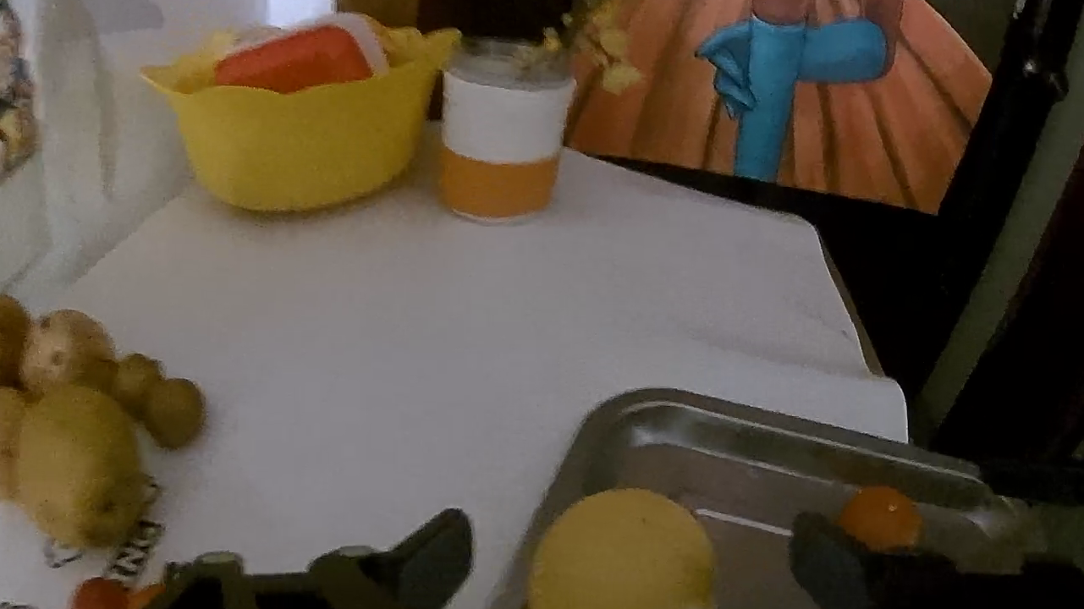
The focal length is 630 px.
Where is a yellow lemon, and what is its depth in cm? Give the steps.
Pixel: (624, 569)
Edges: (529, 588), (712, 588)
Size in pixels = 712 − 529 = 183 px
Actual size ≈ 5.0 cm
Distance from the camera = focal length × actual size ÷ size in pixels = 630 × 5.0 ÷ 183 = 17.2 cm
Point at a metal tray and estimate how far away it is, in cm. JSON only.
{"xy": [741, 466], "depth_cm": 25.9}
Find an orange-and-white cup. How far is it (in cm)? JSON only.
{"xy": [506, 96], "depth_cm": 33.0}
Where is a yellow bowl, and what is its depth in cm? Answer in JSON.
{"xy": [322, 145], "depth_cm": 30.9}
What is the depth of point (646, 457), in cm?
25.5
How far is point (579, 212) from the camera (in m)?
0.419
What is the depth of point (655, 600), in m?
0.155
